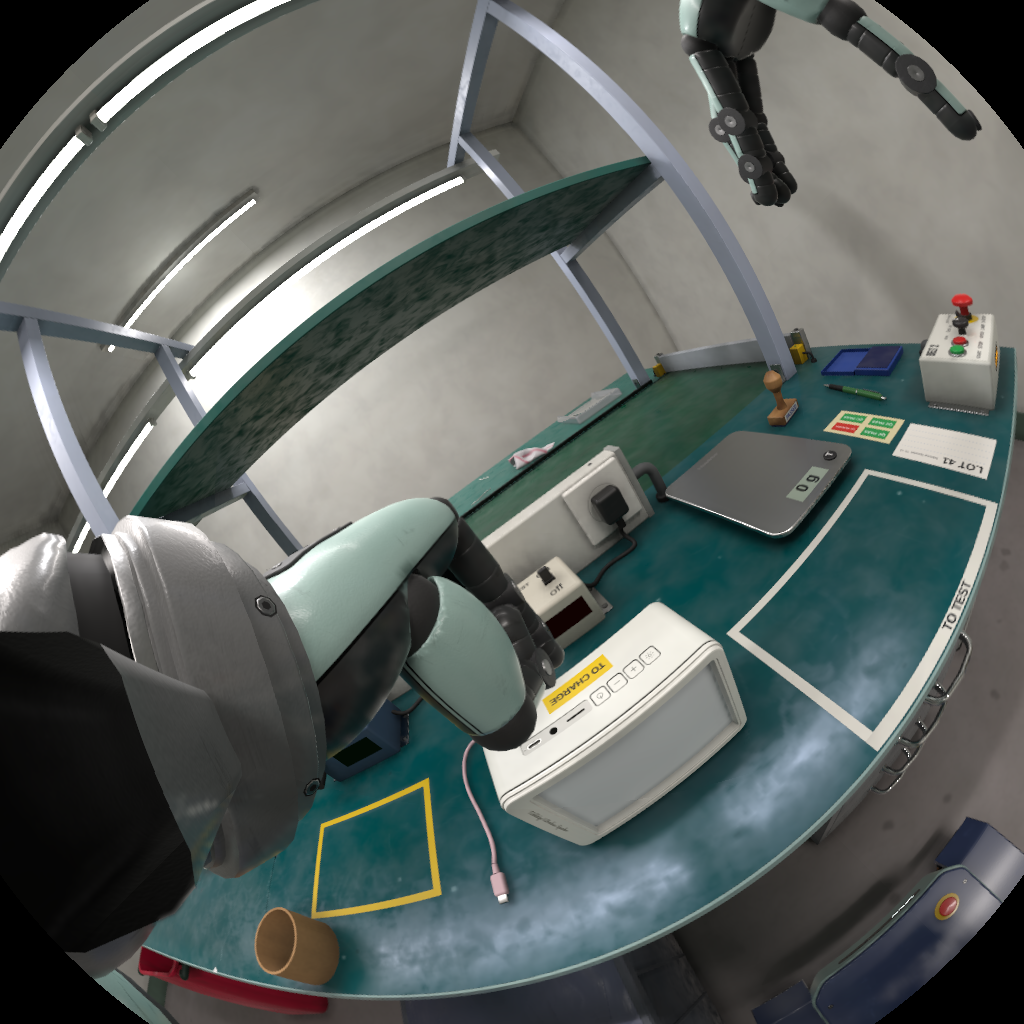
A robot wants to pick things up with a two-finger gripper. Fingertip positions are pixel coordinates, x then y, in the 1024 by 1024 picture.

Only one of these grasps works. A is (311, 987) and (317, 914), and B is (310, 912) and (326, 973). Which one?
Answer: A

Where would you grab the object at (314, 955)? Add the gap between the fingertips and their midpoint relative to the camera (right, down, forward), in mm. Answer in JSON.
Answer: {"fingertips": [[312, 988], [318, 914]], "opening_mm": 89, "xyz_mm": [-181, 403, 136]}

